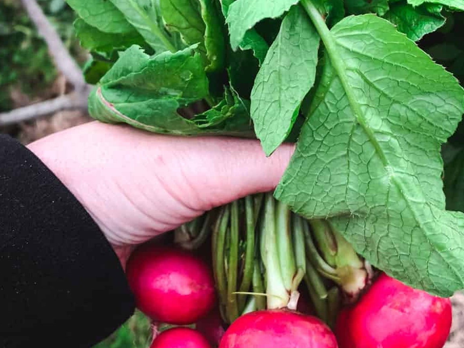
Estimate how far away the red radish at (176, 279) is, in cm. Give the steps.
Edge pixels: (128, 283), (214, 283)
True size ≈ 3.2 cm
Size in pixels = 214 − 128 = 86 px
Focal length ≈ 740 px
Depth = focal length × true size ÷ size in pixels = 740 × 3.2 ÷ 86 = 27.5 cm
